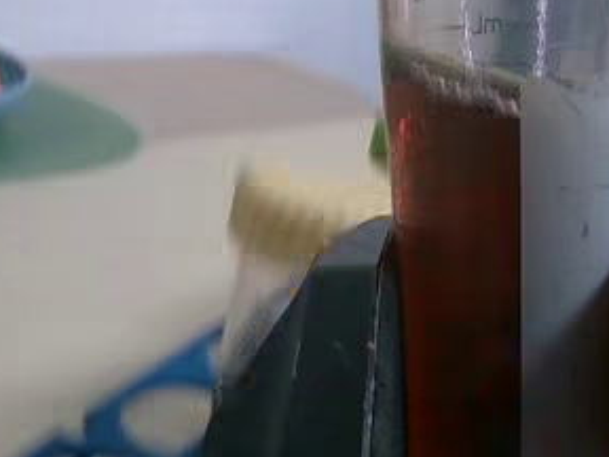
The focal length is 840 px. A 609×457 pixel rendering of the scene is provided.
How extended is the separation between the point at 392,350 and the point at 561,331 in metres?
0.016

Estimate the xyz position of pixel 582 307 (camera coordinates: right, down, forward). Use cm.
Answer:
(2.7, 0.8, 7.9)

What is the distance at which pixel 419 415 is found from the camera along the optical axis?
87 millimetres

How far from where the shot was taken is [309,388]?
0.067 m

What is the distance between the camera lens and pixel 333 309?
76mm

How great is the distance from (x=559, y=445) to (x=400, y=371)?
18mm

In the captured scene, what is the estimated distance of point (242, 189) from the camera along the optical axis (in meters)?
0.155

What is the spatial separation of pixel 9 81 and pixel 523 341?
479mm

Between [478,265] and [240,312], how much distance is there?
8.7cm

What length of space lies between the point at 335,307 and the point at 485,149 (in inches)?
0.77

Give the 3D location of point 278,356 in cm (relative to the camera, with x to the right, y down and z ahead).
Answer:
(-0.2, 1.1, 7.3)

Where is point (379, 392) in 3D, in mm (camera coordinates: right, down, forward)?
(6, 13, 69)

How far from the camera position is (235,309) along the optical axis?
16.0 cm

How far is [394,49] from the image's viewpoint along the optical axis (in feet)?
0.261

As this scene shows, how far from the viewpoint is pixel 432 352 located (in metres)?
0.084

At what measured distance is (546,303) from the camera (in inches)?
3.05

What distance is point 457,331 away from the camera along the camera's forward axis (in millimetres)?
81
